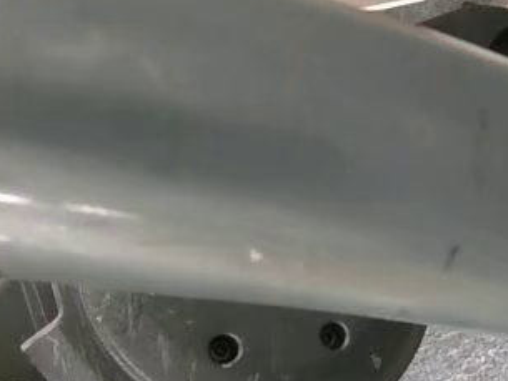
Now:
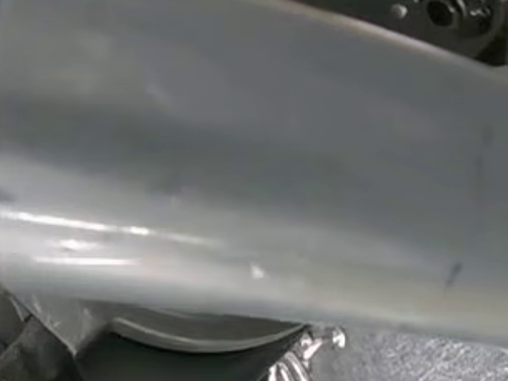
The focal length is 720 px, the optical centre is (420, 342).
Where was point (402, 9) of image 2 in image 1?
hidden
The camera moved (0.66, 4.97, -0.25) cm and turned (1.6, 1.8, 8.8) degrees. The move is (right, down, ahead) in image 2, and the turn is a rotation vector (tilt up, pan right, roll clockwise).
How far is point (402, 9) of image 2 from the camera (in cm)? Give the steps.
Same point in image 1: hidden, so can't triangulate
Estimated depth ≈ 35.0 cm
